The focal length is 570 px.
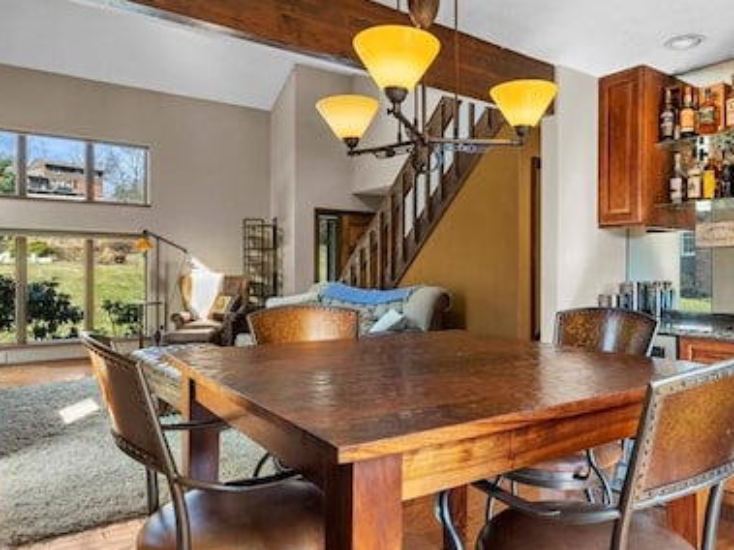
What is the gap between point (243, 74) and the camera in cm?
882

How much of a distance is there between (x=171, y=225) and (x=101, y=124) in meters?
1.63

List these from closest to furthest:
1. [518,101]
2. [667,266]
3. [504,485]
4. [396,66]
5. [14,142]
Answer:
[396,66] → [518,101] → [504,485] → [667,266] → [14,142]

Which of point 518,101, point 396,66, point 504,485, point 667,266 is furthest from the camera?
point 667,266

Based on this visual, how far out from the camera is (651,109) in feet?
10.4

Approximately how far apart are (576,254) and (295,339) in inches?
72.7

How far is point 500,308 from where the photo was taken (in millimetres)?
5312

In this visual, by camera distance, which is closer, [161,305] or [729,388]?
[729,388]

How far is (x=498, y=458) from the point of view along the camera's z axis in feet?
3.58

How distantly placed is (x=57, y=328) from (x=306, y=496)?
305 inches

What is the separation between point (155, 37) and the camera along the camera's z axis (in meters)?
7.98

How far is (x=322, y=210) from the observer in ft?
28.5

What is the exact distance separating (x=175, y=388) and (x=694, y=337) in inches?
91.7

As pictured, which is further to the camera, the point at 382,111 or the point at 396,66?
the point at 382,111

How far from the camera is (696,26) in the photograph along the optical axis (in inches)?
106

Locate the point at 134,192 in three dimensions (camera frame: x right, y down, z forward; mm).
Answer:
(-3304, -1191, 8594)

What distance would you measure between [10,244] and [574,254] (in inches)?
292

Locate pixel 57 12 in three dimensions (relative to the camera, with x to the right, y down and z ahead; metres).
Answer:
(-3.73, -3.20, 7.34)

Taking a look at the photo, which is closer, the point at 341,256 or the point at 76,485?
the point at 76,485

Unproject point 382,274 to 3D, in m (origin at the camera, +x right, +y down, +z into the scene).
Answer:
(0.22, -0.01, 6.99)

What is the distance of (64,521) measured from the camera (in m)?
2.80

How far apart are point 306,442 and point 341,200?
800 cm

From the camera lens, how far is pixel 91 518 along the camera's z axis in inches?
112
